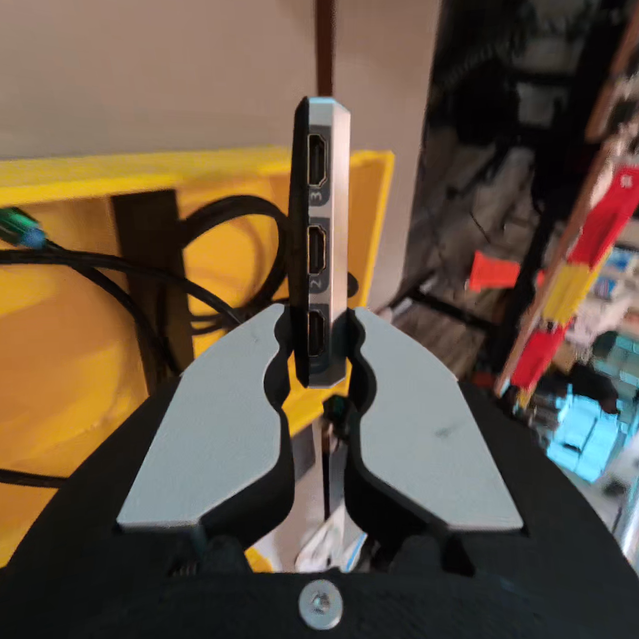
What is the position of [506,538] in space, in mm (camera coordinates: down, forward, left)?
(35, 60, -30)

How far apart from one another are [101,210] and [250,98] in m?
0.129

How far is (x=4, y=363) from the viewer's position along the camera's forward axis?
221 millimetres

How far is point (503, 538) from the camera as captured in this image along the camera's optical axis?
60mm

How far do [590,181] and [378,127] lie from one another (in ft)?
3.932

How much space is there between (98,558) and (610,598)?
7.5 cm

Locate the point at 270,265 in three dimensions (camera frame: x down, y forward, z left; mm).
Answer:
(-48, 354, 45)

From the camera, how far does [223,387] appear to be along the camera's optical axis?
9.1 cm

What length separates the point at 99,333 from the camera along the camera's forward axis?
0.256 meters

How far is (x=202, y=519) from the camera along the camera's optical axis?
0.062m

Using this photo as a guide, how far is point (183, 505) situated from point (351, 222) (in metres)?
0.248

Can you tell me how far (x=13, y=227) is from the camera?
18.5 centimetres

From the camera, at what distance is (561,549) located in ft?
0.191

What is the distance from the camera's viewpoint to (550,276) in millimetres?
1484

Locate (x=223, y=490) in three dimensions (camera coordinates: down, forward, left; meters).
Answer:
(0.031, 0.067, 0.017)

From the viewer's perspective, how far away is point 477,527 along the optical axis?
0.202 feet

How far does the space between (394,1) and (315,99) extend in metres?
0.311

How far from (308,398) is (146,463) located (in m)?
0.274
